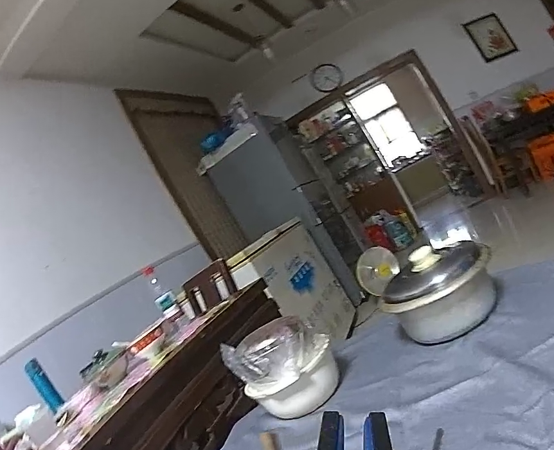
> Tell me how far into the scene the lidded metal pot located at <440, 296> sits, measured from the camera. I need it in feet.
~1.8 feet
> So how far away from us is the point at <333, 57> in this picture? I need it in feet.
~15.2 feet
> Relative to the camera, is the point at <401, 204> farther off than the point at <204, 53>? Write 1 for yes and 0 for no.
1
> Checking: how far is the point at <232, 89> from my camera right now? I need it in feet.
~15.4 feet
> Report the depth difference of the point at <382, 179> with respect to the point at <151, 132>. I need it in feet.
~5.5 feet
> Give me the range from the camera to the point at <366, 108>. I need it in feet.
~16.0 feet
